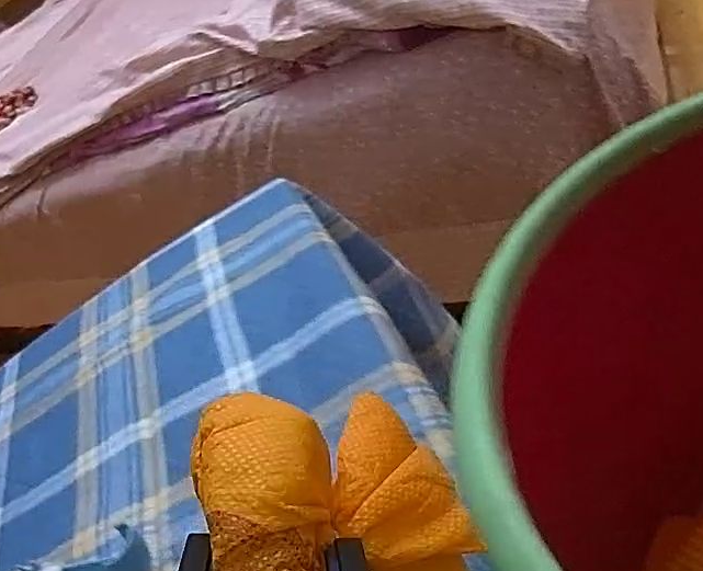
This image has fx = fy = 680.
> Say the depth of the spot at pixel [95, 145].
approx. 101.1 cm
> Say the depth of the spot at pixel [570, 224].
approx. 23.6 cm
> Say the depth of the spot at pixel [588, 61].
approx. 63.6 cm
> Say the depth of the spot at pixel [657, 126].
approx. 24.1 cm
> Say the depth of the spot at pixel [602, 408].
approx. 26.9 cm
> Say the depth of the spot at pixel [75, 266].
approx. 116.6 cm
